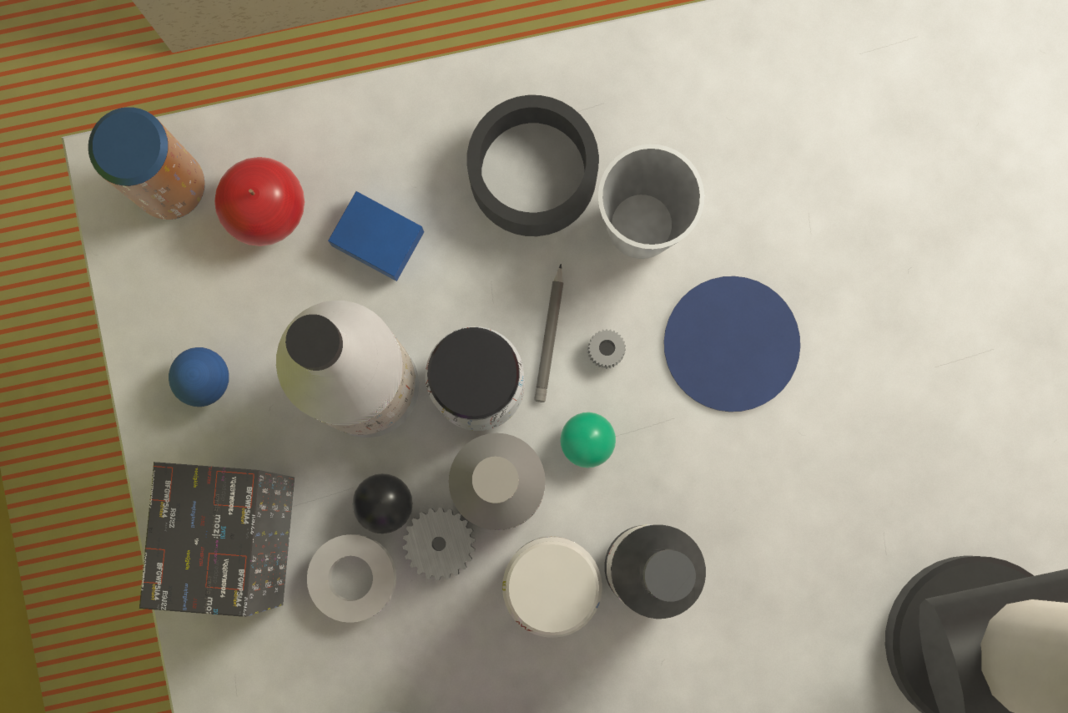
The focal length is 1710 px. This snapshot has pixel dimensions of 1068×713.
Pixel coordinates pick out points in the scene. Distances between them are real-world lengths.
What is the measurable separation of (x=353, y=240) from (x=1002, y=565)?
1.687 feet

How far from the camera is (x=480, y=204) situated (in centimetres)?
123.5

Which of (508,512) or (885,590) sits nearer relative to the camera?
(508,512)

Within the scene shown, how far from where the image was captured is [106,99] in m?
1.947

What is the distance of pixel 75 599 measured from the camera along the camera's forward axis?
6.205ft

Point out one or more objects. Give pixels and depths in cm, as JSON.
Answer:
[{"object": "bottle", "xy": [655, 570], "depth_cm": 100.3}]

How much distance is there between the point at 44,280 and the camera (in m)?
1.927

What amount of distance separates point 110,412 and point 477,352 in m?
0.882

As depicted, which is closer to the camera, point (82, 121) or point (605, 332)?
point (605, 332)

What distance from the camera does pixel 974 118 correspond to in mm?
1264

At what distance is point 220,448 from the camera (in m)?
1.242

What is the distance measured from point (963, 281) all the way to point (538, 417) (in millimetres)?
327

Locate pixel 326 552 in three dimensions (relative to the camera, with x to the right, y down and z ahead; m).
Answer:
(-0.147, 0.139, 1.215)

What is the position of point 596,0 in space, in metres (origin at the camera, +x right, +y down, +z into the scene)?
(0.072, -0.407, 1.957)

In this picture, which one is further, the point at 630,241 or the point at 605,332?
the point at 605,332

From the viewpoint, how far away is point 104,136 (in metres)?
1.129

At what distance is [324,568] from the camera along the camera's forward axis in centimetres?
121.4

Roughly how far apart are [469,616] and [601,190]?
1.058 ft
